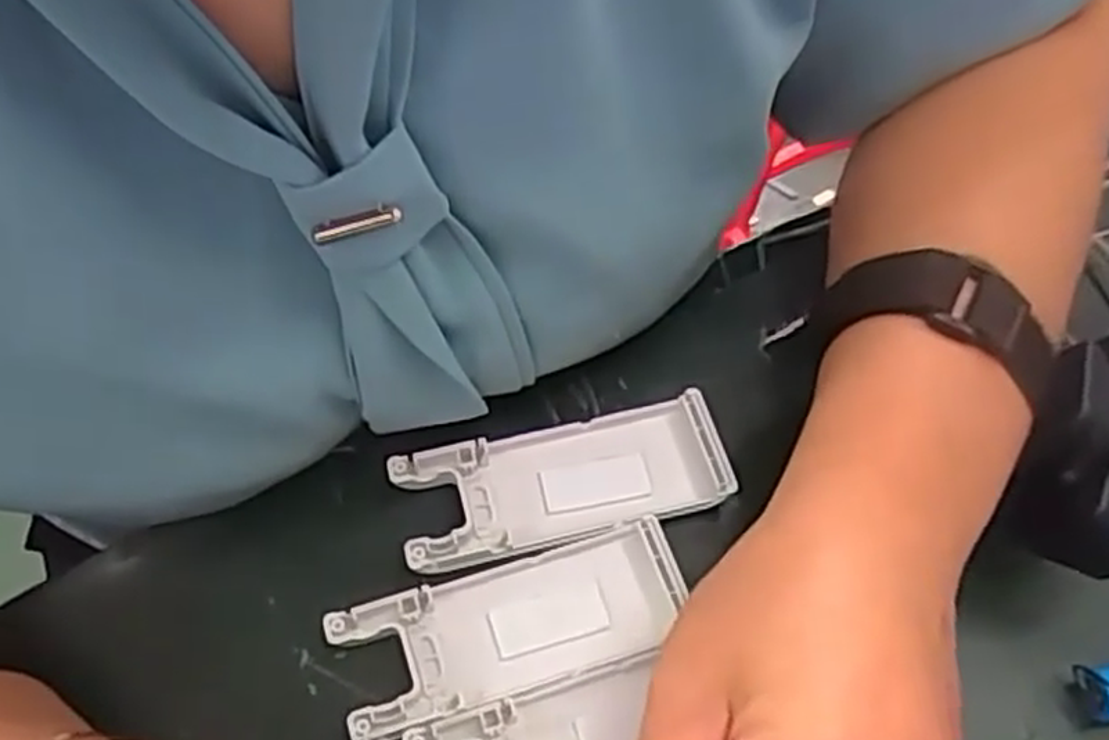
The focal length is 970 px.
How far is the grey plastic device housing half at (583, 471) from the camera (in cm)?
31.6
